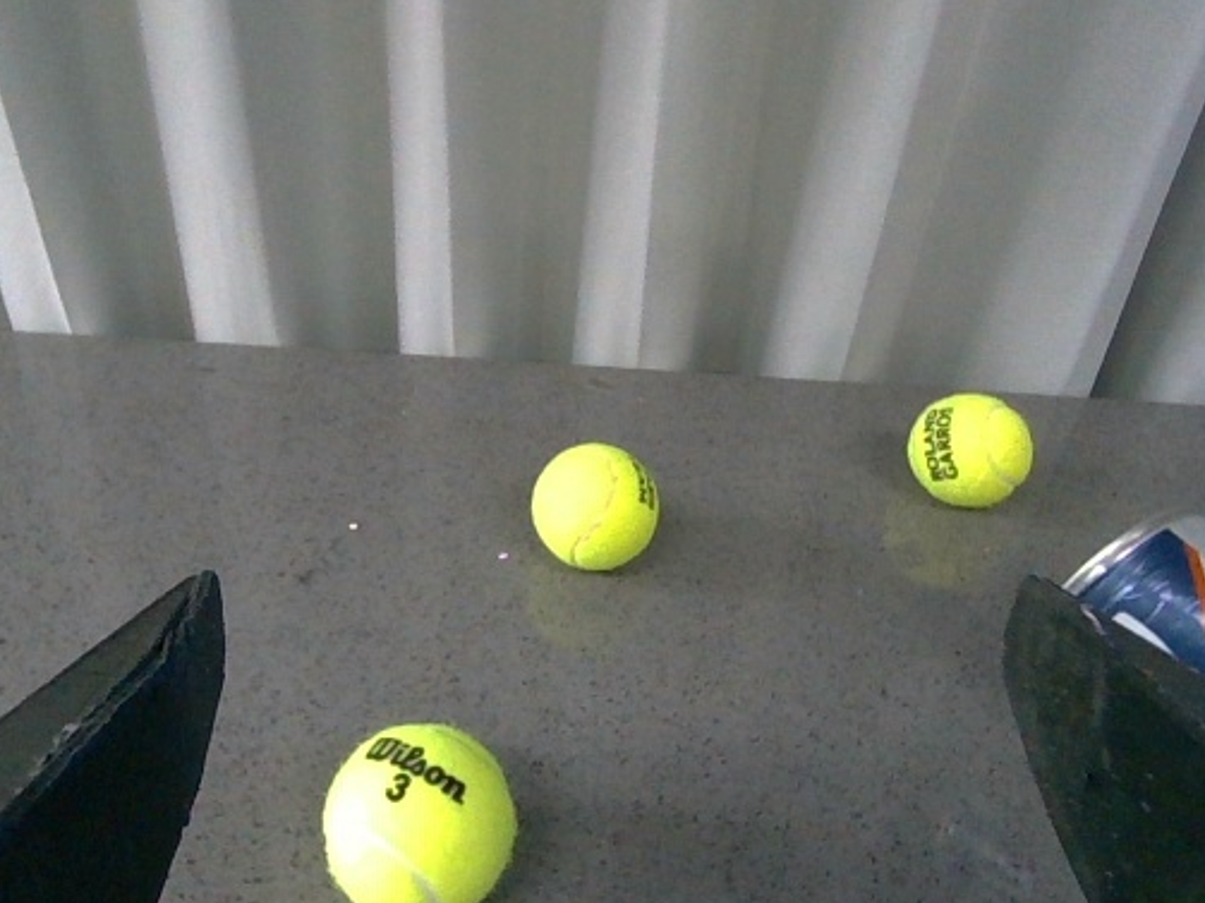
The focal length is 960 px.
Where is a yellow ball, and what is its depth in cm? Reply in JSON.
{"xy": [420, 825], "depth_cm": 32.2}
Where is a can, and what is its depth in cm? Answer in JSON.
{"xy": [1177, 580], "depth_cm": 32.2}
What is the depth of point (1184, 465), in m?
0.65
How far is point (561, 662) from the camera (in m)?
0.47
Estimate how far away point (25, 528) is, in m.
0.53
